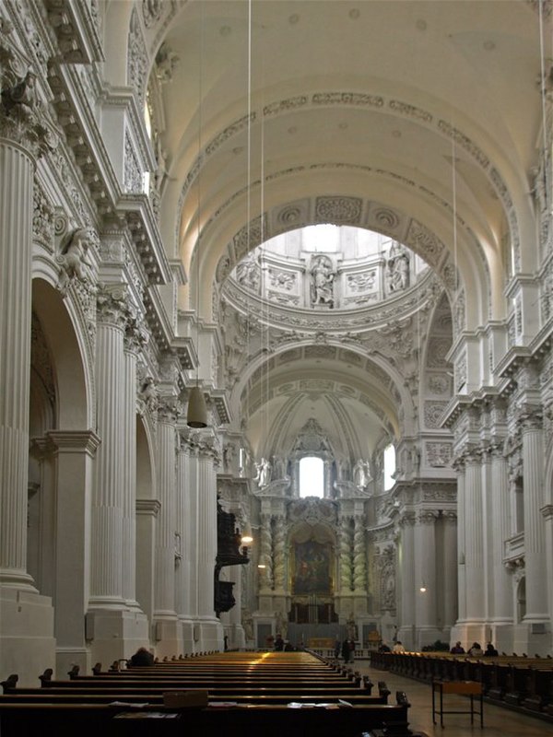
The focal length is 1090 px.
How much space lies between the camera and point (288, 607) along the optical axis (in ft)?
189

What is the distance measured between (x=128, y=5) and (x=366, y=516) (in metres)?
43.7

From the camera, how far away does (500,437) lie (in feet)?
97.2

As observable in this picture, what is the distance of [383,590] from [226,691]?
48.4 metres

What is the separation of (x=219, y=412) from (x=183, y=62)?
12855mm

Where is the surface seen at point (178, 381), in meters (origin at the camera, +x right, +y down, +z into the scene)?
(-2.38, 0.32, 26.45)

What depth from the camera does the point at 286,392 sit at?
5275 cm

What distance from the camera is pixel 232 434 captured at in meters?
44.3

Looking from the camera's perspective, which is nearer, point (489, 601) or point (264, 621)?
point (489, 601)

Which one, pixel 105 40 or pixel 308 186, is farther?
pixel 308 186

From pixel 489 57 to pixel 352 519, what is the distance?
37930 millimetres

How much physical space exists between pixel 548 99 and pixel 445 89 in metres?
2.88

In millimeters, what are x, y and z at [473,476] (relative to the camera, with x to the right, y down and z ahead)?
(5657, 3113, 31312)

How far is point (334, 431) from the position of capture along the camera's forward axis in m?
60.4

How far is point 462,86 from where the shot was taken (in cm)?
2544

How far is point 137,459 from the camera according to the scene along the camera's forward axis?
23.5 meters

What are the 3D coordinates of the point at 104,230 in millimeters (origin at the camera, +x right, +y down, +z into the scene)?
(-2836, -2273, 17969)

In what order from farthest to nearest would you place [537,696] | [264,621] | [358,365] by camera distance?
1. [264,621]
2. [358,365]
3. [537,696]

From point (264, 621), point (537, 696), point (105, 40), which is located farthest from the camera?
point (264, 621)

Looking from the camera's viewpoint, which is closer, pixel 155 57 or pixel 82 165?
pixel 82 165

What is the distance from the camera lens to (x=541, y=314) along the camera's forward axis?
26.5m

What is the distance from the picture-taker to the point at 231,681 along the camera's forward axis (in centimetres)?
973

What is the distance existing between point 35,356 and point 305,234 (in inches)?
1238
